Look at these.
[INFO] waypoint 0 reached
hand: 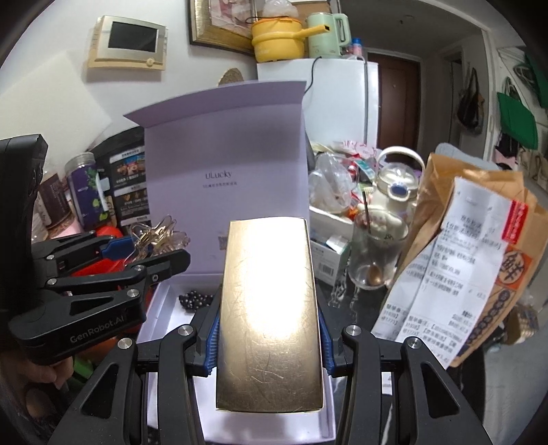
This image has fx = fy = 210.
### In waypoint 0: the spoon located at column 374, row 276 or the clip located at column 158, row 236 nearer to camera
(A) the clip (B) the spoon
A

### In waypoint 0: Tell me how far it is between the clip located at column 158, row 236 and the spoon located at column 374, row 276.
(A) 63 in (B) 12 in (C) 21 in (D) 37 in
B

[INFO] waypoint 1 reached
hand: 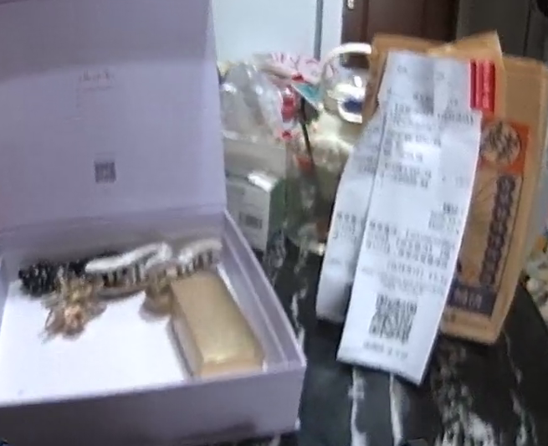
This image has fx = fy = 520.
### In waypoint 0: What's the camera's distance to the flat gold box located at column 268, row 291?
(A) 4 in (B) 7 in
A

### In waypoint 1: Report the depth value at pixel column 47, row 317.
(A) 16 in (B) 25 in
A

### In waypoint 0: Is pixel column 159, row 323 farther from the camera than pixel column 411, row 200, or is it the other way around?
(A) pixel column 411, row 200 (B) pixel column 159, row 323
A

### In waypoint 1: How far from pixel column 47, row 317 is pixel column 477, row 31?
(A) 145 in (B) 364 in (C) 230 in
A

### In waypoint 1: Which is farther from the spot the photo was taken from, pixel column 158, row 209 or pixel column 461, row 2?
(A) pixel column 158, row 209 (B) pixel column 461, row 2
B

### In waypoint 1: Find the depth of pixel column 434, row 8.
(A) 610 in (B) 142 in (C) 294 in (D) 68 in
B

